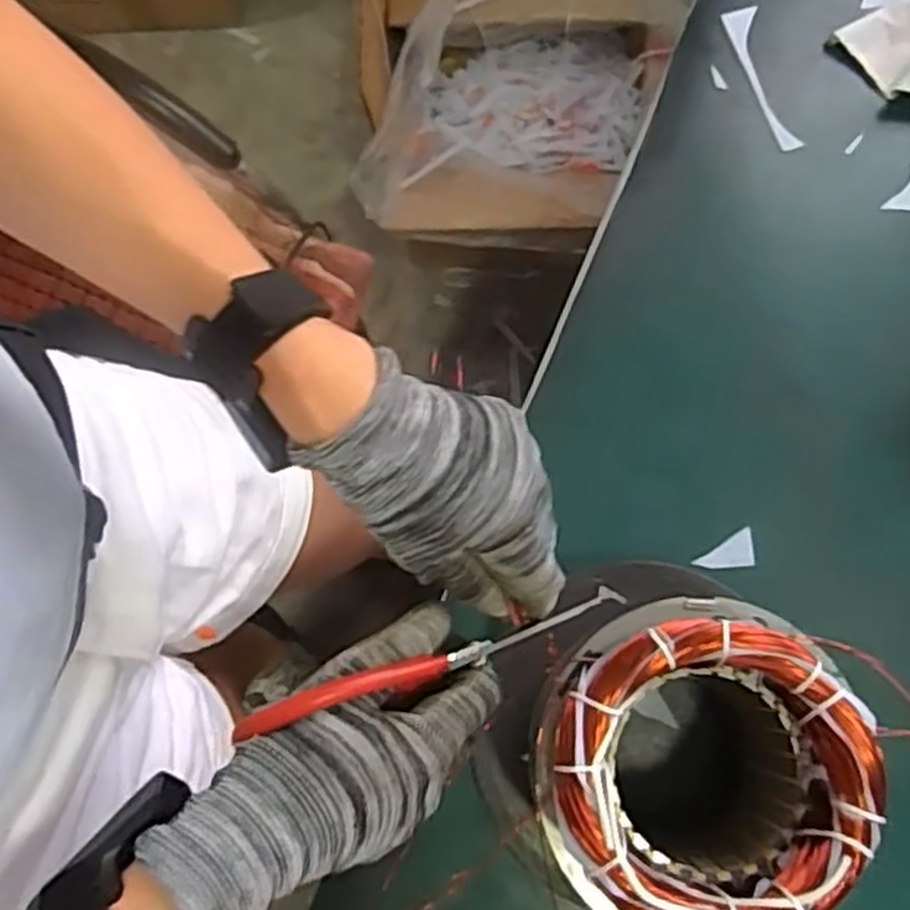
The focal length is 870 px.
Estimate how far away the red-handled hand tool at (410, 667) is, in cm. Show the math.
Opposite edges: (234, 731), (623, 598)
Actual size across the view ≈ 17.3 cm
Size in pixels = sqrt((623 - 234)^2 + (731 - 598)^2) = 411 px
Depth = focal length * actual size / size in pixels = 870 * 17.3 / 411 = 36.6 cm
